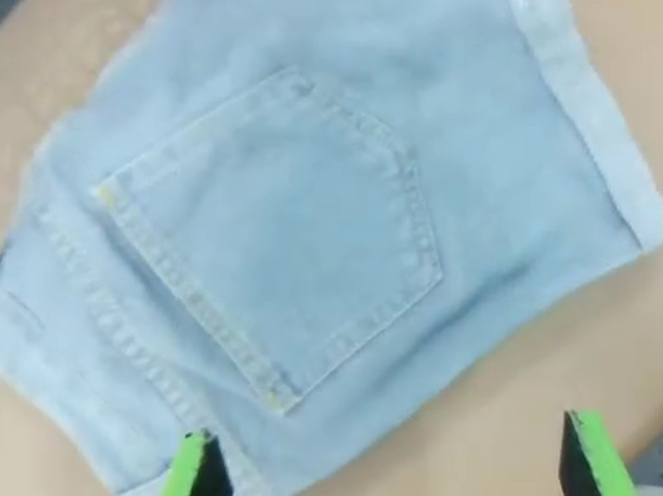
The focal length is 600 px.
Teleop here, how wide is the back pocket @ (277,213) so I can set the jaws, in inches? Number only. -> 4.7
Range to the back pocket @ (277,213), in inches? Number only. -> 10.0
